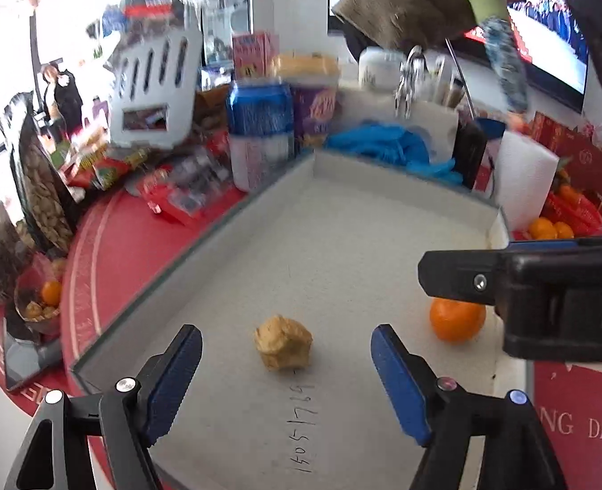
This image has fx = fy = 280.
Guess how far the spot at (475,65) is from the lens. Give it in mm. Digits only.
1248

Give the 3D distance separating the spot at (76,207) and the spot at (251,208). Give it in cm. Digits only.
25.0

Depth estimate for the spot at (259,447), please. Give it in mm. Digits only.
101

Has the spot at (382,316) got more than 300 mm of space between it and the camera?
No

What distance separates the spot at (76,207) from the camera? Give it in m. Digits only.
0.259

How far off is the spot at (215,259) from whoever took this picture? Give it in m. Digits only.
0.184

